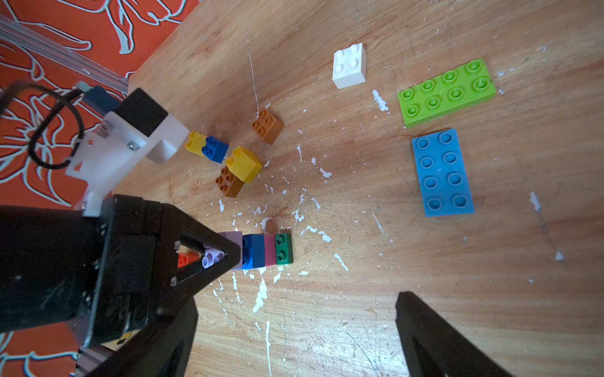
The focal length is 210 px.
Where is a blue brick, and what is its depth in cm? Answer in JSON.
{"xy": [437, 151], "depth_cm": 17.6}
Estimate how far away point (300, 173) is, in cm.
25.9
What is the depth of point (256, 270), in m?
0.268
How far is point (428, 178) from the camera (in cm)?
17.4
